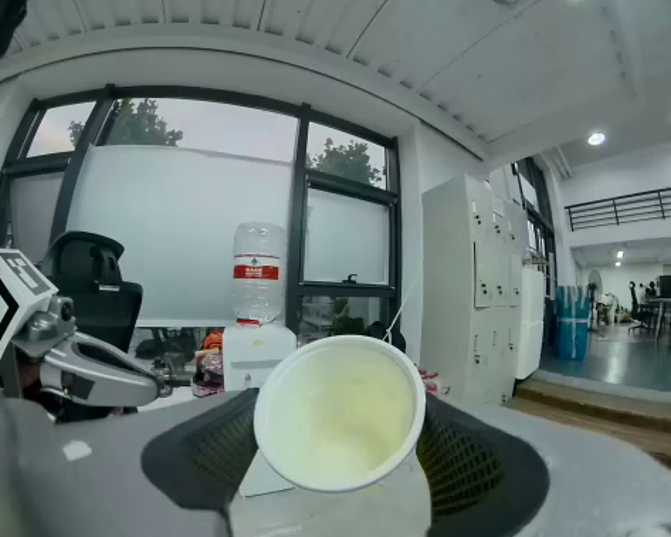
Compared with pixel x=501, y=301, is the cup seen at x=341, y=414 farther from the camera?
No.
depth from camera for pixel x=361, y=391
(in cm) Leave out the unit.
8.8
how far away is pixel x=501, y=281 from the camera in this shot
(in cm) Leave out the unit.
128.2
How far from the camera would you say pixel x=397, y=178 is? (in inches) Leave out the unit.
73.6
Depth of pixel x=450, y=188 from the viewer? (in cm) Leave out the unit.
136.0
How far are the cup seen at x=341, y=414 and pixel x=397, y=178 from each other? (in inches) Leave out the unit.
81.5
